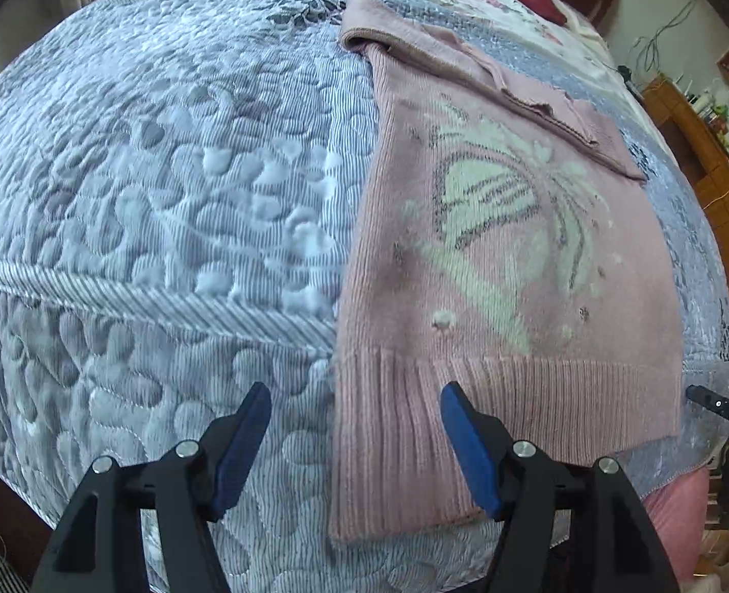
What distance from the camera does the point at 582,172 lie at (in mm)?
276

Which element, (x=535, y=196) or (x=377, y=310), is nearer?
(x=377, y=310)

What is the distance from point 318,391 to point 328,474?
39mm

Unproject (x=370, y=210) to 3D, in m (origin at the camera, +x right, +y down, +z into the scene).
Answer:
(0.003, -0.043, 0.155)

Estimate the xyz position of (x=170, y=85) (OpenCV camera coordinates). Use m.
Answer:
(-0.133, -0.151, 0.151)

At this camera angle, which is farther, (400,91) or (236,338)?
(400,91)

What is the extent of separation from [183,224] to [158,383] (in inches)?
2.96

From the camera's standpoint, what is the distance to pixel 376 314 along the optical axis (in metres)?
0.136

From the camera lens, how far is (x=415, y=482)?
114mm

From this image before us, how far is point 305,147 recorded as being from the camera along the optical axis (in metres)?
0.173

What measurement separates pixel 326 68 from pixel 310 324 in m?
0.220

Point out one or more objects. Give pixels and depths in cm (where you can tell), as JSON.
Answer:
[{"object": "white wall", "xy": [636, 20]}, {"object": "pink knit sweater", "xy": [507, 261], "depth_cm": 17.1}, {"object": "grey-blue quilted bedspread", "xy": [149, 205], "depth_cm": 12.6}]

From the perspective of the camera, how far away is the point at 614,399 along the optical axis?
180mm

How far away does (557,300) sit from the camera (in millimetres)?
179

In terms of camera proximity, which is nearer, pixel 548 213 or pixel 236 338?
pixel 236 338

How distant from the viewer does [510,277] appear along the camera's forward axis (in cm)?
16.8

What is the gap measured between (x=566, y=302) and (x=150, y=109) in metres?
0.304

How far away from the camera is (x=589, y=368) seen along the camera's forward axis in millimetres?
177
